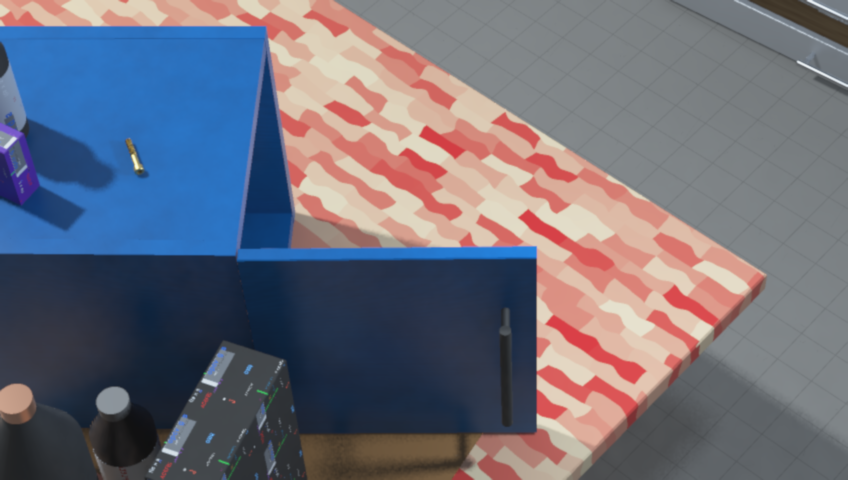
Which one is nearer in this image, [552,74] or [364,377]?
[364,377]

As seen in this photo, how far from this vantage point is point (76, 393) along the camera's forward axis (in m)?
1.892

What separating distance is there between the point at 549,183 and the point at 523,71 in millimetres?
1002

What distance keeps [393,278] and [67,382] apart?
377mm

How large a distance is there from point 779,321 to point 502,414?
3.411ft

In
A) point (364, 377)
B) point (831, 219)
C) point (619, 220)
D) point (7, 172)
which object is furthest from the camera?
point (831, 219)

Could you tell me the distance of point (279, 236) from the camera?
2.063 metres

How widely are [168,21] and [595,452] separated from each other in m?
0.783

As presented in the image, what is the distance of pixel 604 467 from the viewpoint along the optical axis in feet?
8.617

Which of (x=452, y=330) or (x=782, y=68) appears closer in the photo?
(x=452, y=330)

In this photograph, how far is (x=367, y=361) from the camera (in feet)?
5.967

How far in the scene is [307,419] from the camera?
1.901 m

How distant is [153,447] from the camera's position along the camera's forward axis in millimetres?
1803

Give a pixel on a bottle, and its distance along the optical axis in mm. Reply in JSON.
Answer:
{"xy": [123, 437], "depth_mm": 1774}

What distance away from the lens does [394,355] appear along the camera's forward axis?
1810 millimetres

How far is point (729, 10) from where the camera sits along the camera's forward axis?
309.0 centimetres

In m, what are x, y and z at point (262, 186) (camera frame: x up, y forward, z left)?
(0.058, 2.048, 0.174)

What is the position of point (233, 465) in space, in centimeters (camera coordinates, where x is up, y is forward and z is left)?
(-19.8, 167.1, 16.7)
